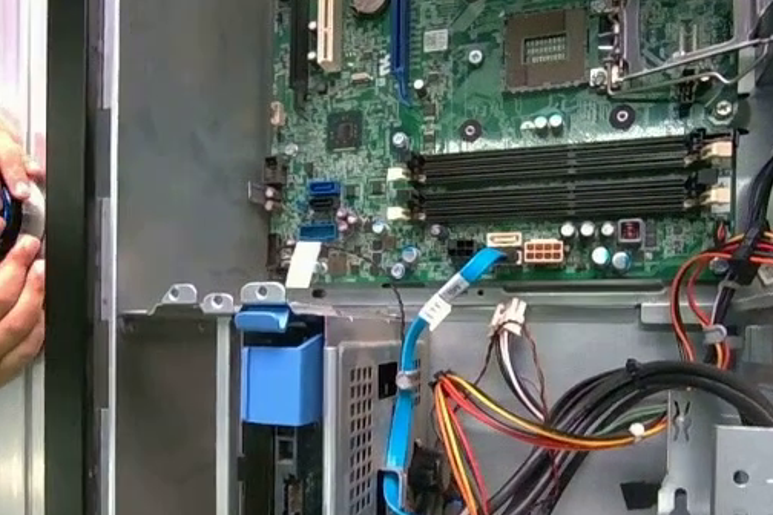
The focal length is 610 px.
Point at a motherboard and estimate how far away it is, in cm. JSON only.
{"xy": [534, 109], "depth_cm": 31.3}
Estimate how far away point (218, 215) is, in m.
0.32
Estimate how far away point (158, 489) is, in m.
0.28
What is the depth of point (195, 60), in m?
0.30
